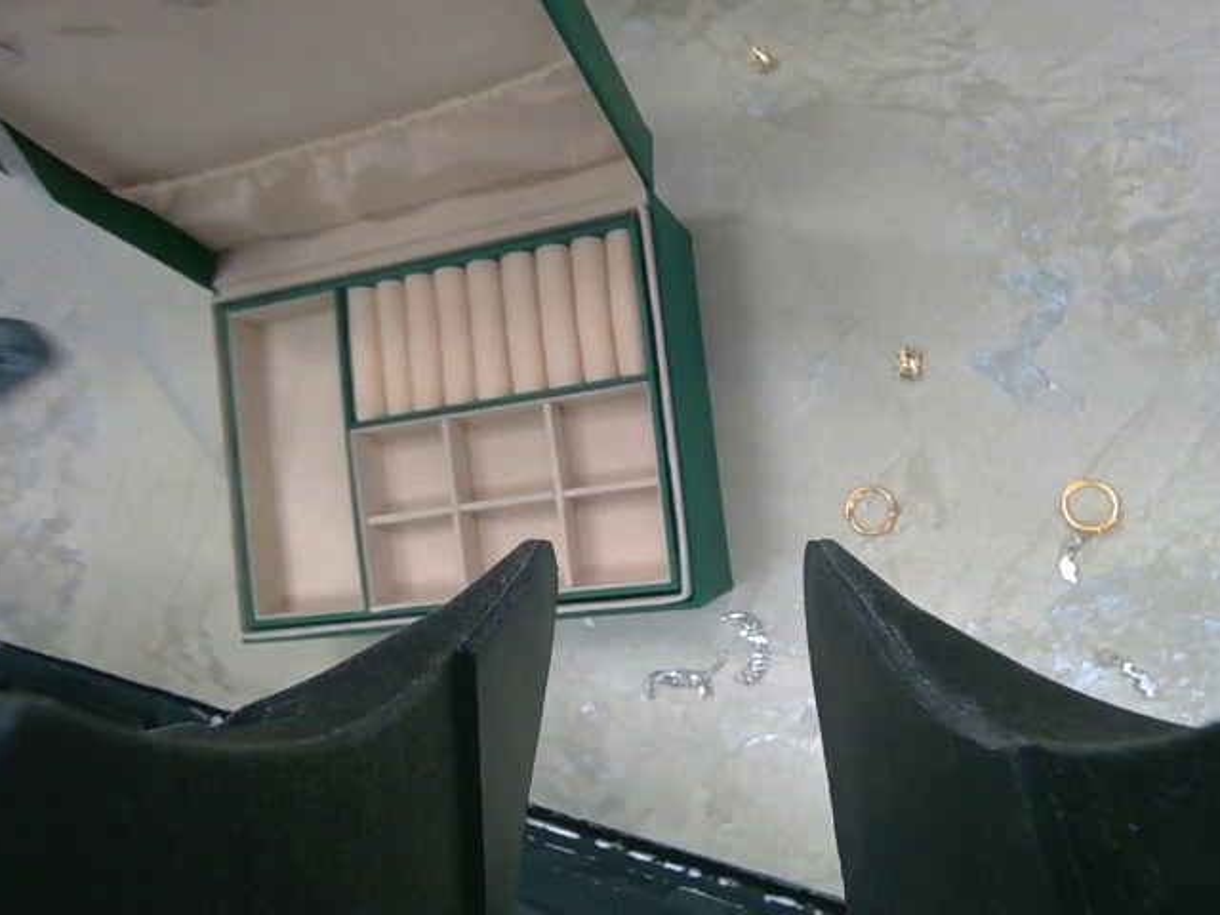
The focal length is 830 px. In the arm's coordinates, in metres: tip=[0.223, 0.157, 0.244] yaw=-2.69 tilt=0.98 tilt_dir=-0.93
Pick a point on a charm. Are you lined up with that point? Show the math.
Charm: at (679, 677)
Where the gripper would land if lowered vertically: (825, 533)
Offset right in the image ≈ -0.070 m
Offset up in the image ≈ -0.068 m
Image right, in the arm's axes = (cos(yaw), sin(yaw)) = (cos(-2.69), sin(-2.69)) = (-0.900, -0.436)
Image up, in the arm's axes = (-sin(yaw), cos(yaw)) = (0.436, -0.900)
Move = offset right × image right + offset up × image up = -0.070 × (-0.900, -0.436) + (-0.068) × (0.436, -0.900) = (0.033, 0.092) m
Goal = tip + move = (0.223, 0.157) + (0.033, 0.092) = (0.256, 0.249) m
Distance to move = √(0.033² + 0.092²) = 0.098 m
Lined up (within 0.02 m)? 0.098 ≥ 0.02, so no
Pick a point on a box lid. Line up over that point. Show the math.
Box lid: at (281, 119)
Where the gripper would land if lowered vertically: (825, 533)
Offset right in the image ≈ -0.189 m
Offset up in the image ≈ 0.160 m
Image right, in the arm's axes = (cos(yaw), sin(yaw)) = (cos(-2.69), sin(-2.69)) = (-0.900, -0.436)
Image up, in the arm's axes = (-sin(yaw), cos(yaw)) = (0.436, -0.900)
Move = offset right × image right + offset up × image up = -0.189 × (-0.900, -0.436) + 0.160 × (0.436, -0.900) = (0.240, -0.062) m
Goal = tip + move = (0.223, 0.157) + (0.240, -0.062) = (0.463, 0.095) m
Distance to move = √(0.240² + (-0.062)²) = 0.248 m
Lined up before the move (within 0.02 m)? 0.248 ≥ 0.02, so no
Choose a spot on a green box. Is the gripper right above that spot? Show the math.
Green box: at (370, 161)
Where the gripper would land if lowered vertically: (825, 533)
Offset right in the image ≈ -0.168 m
Offset up in the image ≈ 0.150 m
Image right, in the arm's axes = (cos(yaw), sin(yaw)) = (cos(-2.69), sin(-2.69)) = (-0.900, -0.436)
Image up, in the arm's axes = (-sin(yaw), cos(yaw)) = (0.436, -0.900)
Move = offset right × image right + offset up × image up = -0.168 × (-0.900, -0.436) + 0.150 × (0.436, -0.900) = (0.217, -0.062) m
Goal = tip + move = (0.223, 0.157) + (0.217, -0.062) = (0.440, 0.095) m
Distance to move = √(0.217² + (-0.062)²) = 0.226 m
Lined up (within 0.02 m)? 0.226 ≥ 0.02, so no
